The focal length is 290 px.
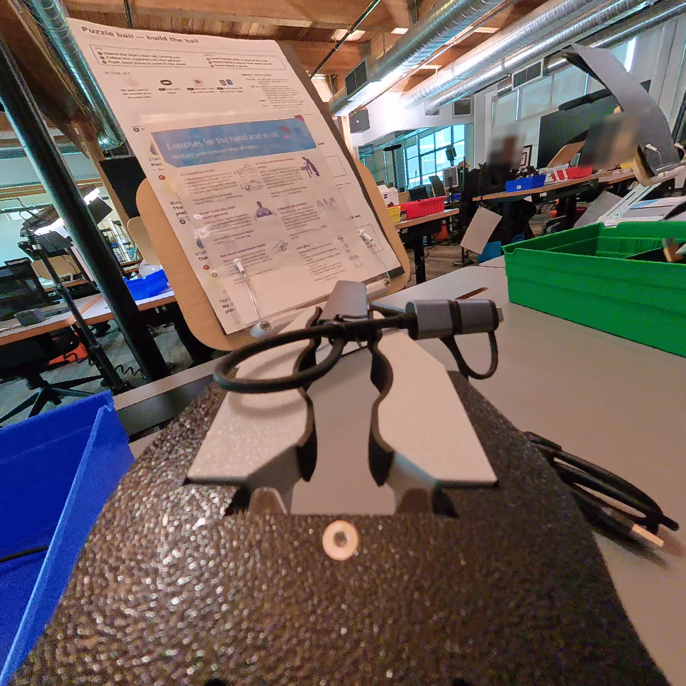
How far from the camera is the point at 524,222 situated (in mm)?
3238

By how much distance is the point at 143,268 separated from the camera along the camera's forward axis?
179.9 cm

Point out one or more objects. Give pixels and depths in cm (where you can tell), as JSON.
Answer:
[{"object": "green bin", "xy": [593, 282], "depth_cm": 37.3}, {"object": "thick grey plug", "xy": [453, 319], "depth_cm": 12.4}, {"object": "looped black cable", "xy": [274, 367]}, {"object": "grey table", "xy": [556, 389], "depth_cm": 30.5}, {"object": "blue bin", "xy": [48, 482], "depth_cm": 25.7}]

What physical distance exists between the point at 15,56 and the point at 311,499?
5.166 metres

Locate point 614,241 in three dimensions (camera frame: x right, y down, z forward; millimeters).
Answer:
(487, -183, 518)

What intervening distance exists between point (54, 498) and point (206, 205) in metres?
0.341

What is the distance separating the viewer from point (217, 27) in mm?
3927

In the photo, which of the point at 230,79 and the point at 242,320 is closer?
the point at 242,320

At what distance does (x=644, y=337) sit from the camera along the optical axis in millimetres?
342

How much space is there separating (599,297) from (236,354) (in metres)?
0.467

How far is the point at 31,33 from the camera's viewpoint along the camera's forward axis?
2.682 m

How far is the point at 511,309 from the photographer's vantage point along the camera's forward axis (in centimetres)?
51.0

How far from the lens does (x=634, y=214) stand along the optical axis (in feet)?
3.542

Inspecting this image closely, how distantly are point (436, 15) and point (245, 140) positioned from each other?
481.9cm

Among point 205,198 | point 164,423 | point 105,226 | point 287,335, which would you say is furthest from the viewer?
point 105,226

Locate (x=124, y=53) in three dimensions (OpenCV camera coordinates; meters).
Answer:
(-0.282, -0.374, 0.371)

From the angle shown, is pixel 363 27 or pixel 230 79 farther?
pixel 363 27

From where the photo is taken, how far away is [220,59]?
426 millimetres
